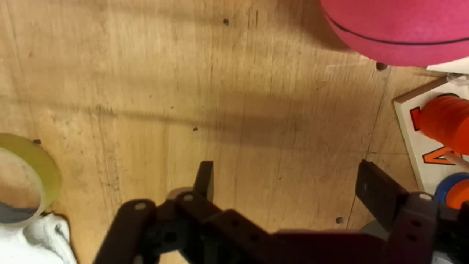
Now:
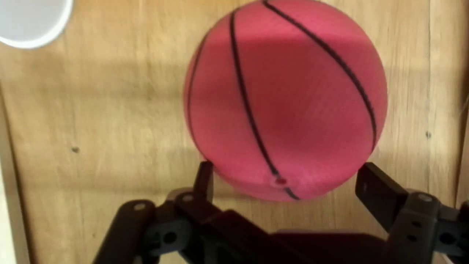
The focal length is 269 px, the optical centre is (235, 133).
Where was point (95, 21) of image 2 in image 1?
out of view
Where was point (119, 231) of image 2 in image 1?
on the gripper
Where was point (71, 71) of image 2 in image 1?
out of view
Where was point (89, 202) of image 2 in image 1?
[21, 15]
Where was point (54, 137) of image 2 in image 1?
out of view
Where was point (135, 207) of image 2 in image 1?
on the gripper
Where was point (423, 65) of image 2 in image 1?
out of view
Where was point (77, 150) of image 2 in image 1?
out of view
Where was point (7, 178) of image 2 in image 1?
out of view
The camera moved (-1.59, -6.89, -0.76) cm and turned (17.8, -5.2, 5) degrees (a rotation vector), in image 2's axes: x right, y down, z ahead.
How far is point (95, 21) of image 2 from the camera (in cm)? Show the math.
Match in image 1: out of view, so can't triangulate
Estimated depth ≈ 22.8 cm
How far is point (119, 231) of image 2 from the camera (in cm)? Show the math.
Match in image 1: it moves with the camera, so can't triangulate
Estimated depth ≈ 9.3 cm
